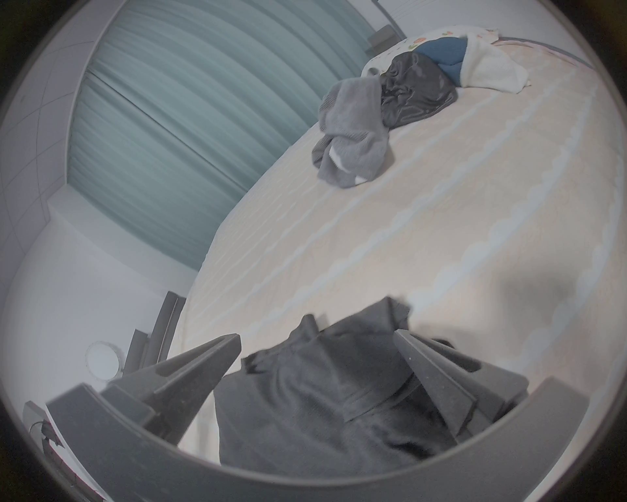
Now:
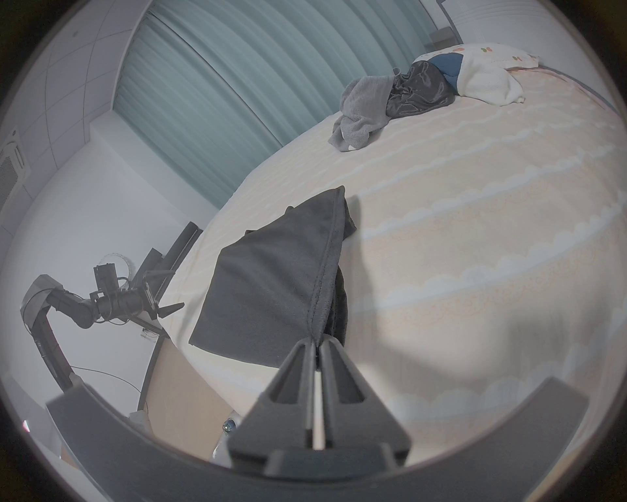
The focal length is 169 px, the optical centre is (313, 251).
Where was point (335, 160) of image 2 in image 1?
[343, 204]
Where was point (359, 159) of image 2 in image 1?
[389, 198]
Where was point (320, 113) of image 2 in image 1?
[277, 148]
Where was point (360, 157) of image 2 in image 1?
[389, 194]
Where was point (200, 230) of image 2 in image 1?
[182, 299]
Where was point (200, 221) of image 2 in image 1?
[178, 289]
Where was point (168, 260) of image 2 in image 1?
[155, 338]
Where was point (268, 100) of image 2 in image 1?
[220, 146]
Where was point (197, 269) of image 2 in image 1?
hidden
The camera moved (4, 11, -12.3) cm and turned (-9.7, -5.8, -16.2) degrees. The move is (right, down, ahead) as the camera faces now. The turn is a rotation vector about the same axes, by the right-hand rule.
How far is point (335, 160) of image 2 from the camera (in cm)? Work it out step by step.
In image 1: (343, 204)
Lens distortion: too large to triangulate
Depth by eye ≈ 34.9 cm
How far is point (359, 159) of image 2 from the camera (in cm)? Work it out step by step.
In image 1: (389, 198)
Lens distortion: too large to triangulate
Depth by eye ≈ 28.6 cm
